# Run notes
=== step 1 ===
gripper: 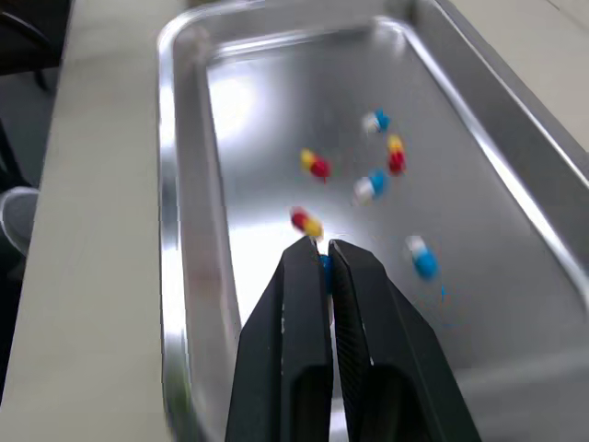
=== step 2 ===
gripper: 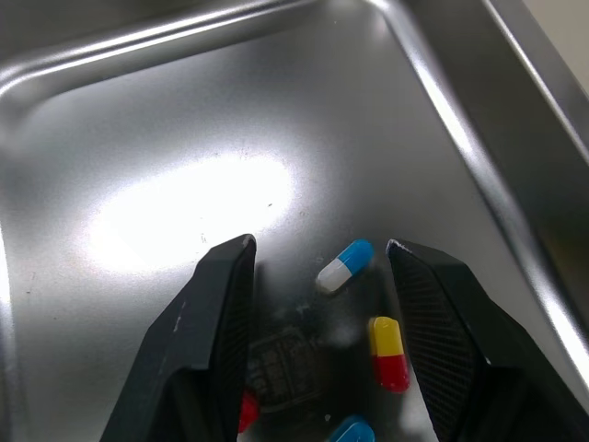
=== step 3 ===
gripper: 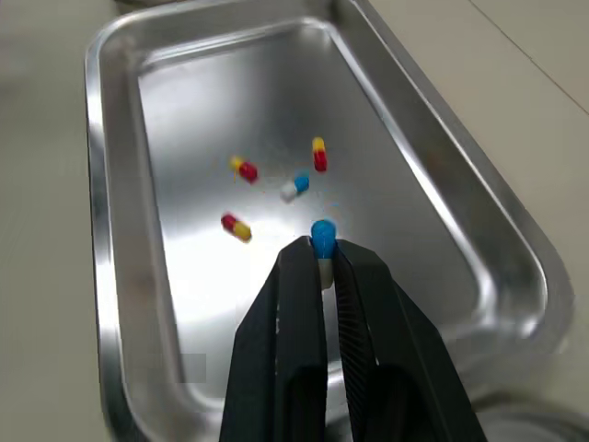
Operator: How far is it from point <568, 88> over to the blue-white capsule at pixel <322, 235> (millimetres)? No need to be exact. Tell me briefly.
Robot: roughly 277 mm
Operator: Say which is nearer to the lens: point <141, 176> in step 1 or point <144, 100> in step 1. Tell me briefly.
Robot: Point <141, 176> in step 1 is closest.
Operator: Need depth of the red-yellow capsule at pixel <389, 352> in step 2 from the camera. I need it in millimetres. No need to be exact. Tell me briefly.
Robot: Depth: 101 mm.
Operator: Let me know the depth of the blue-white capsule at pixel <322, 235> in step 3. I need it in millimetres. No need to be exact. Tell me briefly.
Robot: The depth is 102 mm.
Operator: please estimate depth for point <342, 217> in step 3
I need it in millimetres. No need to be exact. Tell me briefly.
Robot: 214 mm or so.
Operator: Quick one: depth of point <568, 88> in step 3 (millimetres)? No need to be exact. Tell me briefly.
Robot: Estimated at 265 mm.
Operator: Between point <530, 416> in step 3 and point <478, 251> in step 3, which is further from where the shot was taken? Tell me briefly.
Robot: Looks like point <478, 251> in step 3.
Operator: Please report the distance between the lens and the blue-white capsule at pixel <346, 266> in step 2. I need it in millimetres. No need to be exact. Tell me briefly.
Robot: Somewhere near 112 mm.
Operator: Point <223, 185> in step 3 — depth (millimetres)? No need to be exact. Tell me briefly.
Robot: Estimated at 227 mm.
